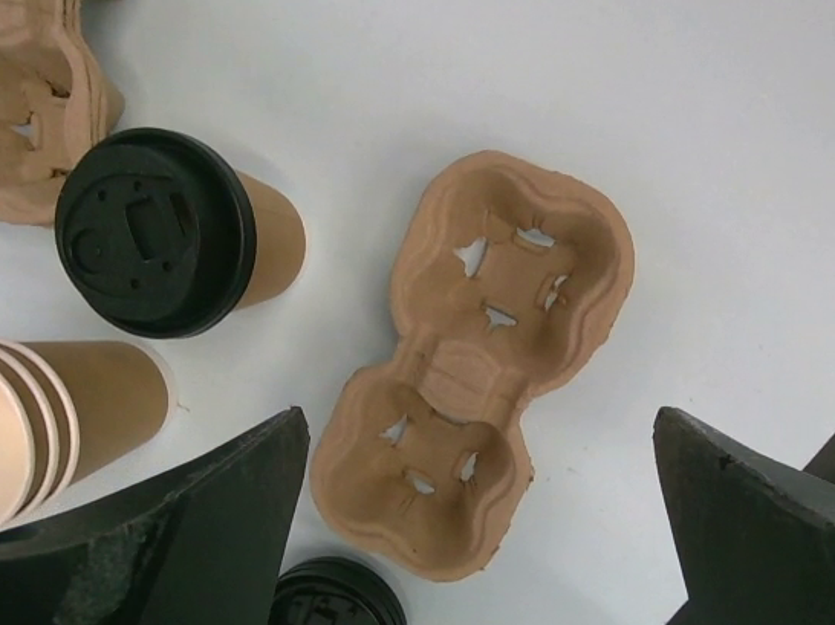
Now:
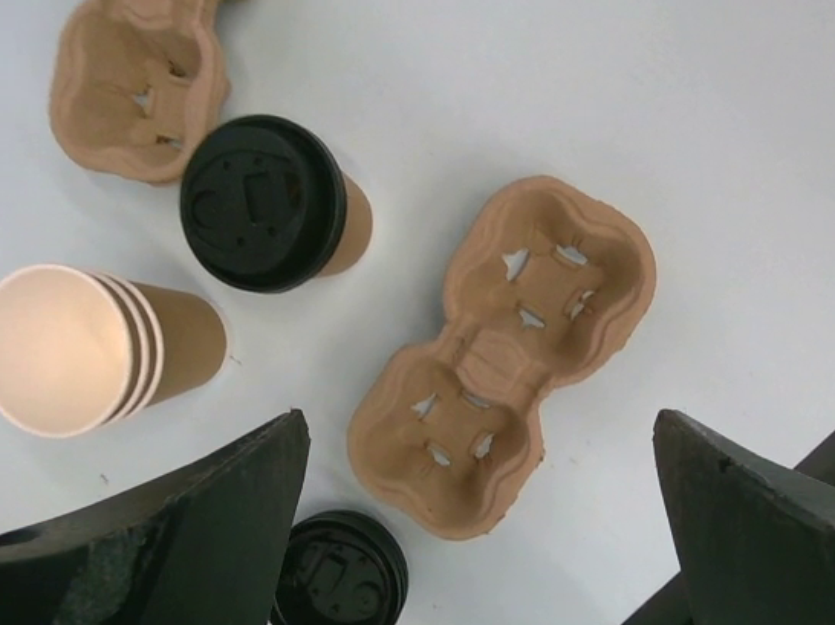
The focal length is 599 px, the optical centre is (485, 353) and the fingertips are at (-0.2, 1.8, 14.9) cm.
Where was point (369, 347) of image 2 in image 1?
[325, 373]
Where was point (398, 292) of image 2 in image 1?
[348, 307]
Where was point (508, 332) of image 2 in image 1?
[472, 339]
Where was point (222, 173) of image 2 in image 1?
[99, 205]
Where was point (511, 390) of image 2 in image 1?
[485, 405]
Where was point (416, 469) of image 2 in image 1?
[393, 505]
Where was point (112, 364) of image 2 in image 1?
[8, 446]
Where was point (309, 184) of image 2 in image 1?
[200, 203]
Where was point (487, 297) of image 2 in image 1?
[446, 299]
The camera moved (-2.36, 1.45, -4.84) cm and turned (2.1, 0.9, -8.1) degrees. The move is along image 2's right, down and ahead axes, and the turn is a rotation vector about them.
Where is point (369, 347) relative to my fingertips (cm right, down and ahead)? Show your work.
In image 1: (325, 373)
Lens distortion: small
With the camera's turn undone = (325, 373) rotated by (-2.1, -0.9, 8.1) degrees = (312, 372)
Shift in x = 312 - 369 = -57 px
Pixels from centre = 312 - 485 = -173 px
Depth = (focal length * move right - pixels from centre * move ahead) / shift = (599 * (-2.36) - (-173) * (-4.84)) / (-57) = (-1413.64 - 837.32) / (-57) = -2250.96 / (-57) = 39.5 cm
Right of the camera = (x - centre x) * depth / focal length = (369 - 485) * 39.5 / 599 = -7.6 cm
Down from the camera = (y - centre y) * depth / focal length = (347 - 353) * 39.5 / 599 = -0.4 cm
Offset = (right, down, depth) - fingertips = (-7.6, -0.4, 39.5) - (-0.2, 1.8, 14.9) = (-7.4, -2.2, 24.6) cm
Between the fingers? no
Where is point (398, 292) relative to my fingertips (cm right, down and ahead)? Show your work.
In image 1: (348, 307)
Lens distortion: small
With the camera's turn undone = (348, 307) rotated by (-2.1, -0.9, 8.1) degrees = (345, 309)
Shift in x = 345 - 398 = -53 px
Pixels from centre = 345 - 485 = -140 px
Depth = (focal length * move right - pixels from centre * move ahead) / shift = (599 * (-2.36) - (-140) * (-4.84)) / (-53) = (-1413.64 - 677.6) / (-53) = -2091.24 / (-53) = 39.5 cm
Right of the camera = (x - centre x) * depth / focal length = (398 - 485) * 39.5 / 599 = -5.7 cm
Down from the camera = (y - centre y) * depth / focal length = (292 - 353) * 39.5 / 599 = -4.0 cm
Offset = (right, down, depth) - fingertips = (-5.7, -4.0, 39.5) - (-0.2, 1.8, 14.9) = (-5.5, -5.8, 24.6) cm
Between the fingers? no
